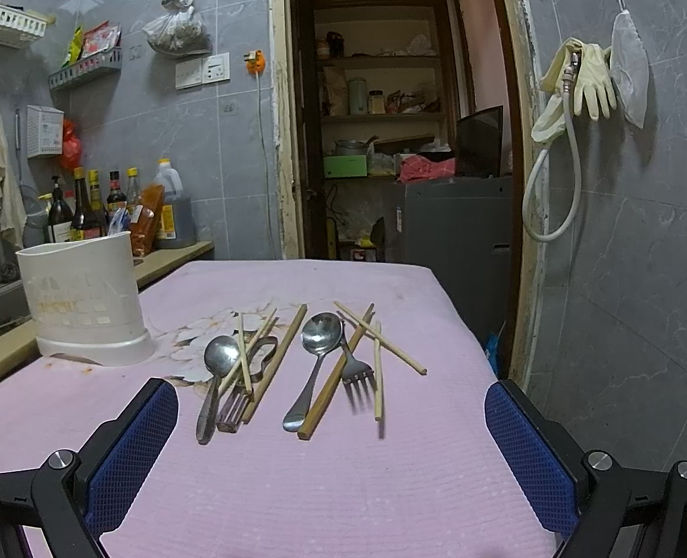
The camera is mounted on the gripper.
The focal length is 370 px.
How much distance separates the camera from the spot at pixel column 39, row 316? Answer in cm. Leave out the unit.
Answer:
31.7
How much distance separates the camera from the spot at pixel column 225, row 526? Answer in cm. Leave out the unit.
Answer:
15.1
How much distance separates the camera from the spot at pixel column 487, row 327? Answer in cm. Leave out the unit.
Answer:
144.7
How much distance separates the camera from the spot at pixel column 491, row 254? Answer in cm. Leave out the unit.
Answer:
137.5
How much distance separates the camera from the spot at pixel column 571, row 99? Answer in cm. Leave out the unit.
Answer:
70.3
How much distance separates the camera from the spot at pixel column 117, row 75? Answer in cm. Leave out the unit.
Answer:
87.8
